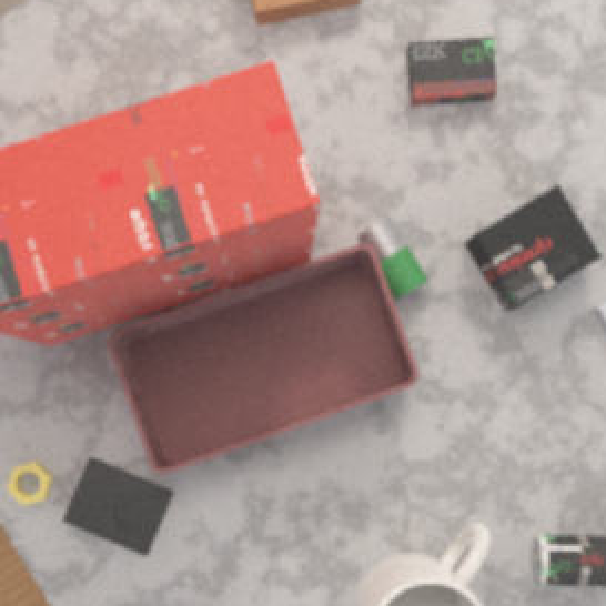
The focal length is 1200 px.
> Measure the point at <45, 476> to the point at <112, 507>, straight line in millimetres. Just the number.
48
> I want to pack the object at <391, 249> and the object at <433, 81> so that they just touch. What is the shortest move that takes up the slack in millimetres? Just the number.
79
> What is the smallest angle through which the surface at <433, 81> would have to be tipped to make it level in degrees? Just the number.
0
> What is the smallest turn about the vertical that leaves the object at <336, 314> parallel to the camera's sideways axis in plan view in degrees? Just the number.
20
